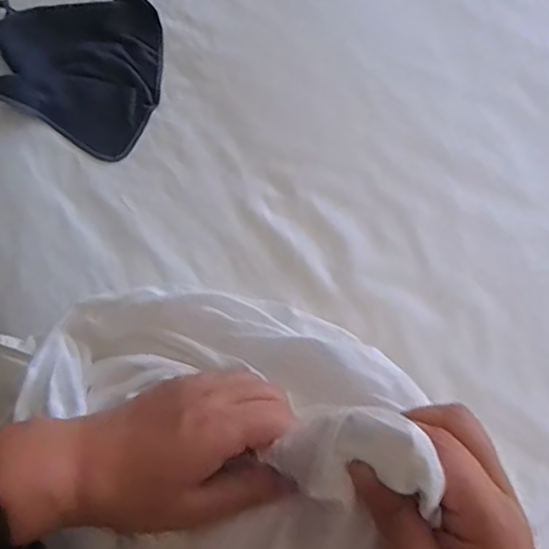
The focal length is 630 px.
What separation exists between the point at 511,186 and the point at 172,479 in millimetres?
686

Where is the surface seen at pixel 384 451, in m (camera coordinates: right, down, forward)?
(0.048, 0.077, 0.298)

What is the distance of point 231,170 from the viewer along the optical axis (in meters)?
0.851

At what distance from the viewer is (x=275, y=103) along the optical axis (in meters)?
0.871

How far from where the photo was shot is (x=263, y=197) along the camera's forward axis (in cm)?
85.4

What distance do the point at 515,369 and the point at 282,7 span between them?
586 millimetres

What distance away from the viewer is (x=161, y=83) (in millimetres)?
837

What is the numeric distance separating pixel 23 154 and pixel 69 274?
16.9 centimetres

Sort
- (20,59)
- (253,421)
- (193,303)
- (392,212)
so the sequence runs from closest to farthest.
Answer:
(253,421) → (193,303) → (20,59) → (392,212)

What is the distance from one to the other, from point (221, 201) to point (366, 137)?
0.736 ft

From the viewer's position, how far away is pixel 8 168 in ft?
2.604

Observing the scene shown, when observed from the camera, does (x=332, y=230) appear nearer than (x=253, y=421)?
No

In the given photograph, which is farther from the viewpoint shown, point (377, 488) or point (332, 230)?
point (332, 230)

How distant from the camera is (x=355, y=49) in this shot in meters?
0.901

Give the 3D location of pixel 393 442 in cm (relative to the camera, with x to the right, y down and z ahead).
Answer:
(5.1, 7.3, 29.7)

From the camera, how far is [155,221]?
2.709 ft

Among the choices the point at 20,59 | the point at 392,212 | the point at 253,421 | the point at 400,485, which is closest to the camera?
the point at 400,485

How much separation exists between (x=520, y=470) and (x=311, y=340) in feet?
1.724

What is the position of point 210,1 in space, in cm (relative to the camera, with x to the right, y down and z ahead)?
(-9.3, -39.7, 87.4)

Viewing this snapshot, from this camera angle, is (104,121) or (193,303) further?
(104,121)

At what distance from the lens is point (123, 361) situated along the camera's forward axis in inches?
18.00

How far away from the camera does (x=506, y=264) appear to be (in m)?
0.863

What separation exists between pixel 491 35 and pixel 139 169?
53.9cm
